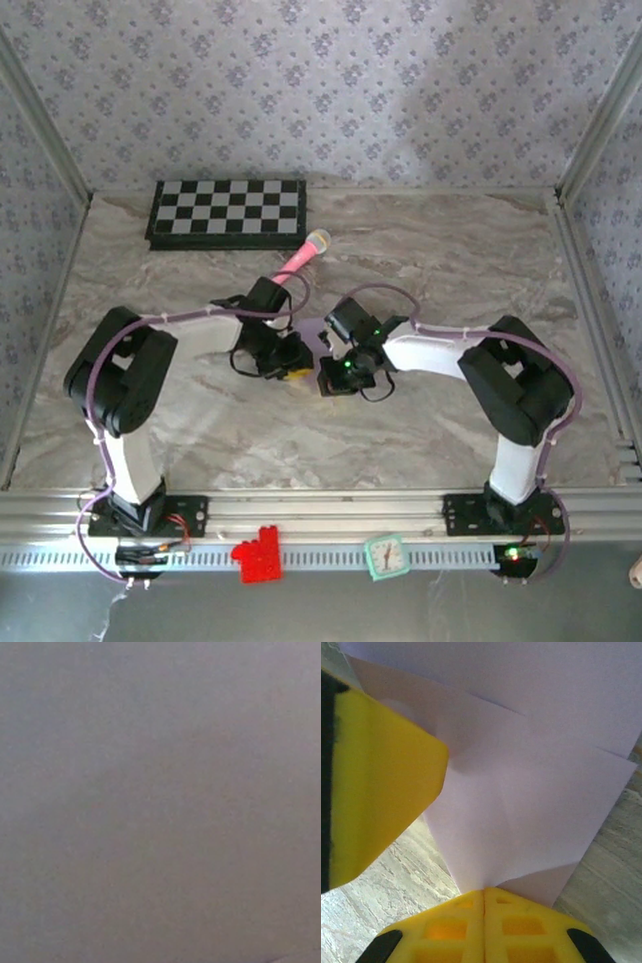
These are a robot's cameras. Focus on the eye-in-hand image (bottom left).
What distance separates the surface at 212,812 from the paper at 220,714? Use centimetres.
About 1.1 centimetres
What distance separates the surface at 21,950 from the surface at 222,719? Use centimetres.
About 3.1 centimetres
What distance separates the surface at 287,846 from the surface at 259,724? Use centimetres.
About 1.6 centimetres
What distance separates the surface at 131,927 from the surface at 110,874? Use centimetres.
About 0.7 centimetres
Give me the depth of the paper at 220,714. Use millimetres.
About 66 millimetres
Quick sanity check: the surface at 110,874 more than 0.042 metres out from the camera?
Yes
